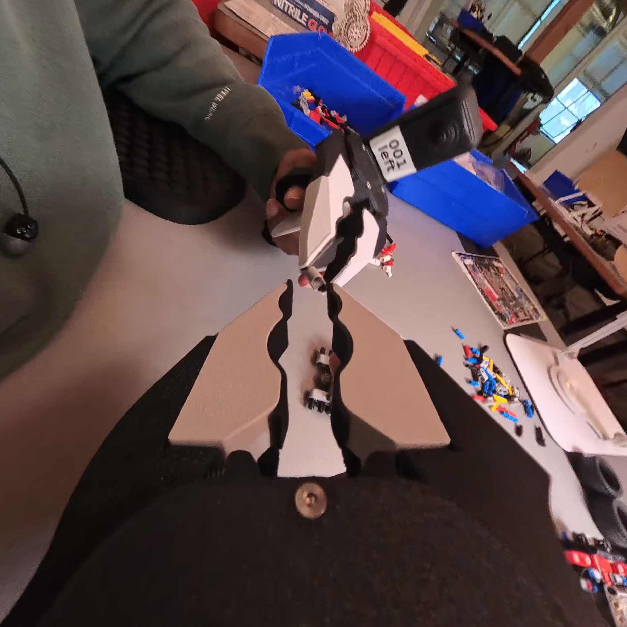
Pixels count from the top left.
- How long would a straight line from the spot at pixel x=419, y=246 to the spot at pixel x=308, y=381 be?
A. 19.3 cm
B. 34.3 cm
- B.
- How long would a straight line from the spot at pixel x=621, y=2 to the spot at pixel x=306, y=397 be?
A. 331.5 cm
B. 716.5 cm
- B.
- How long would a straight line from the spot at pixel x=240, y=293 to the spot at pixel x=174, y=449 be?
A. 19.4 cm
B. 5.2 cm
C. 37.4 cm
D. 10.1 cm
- A.
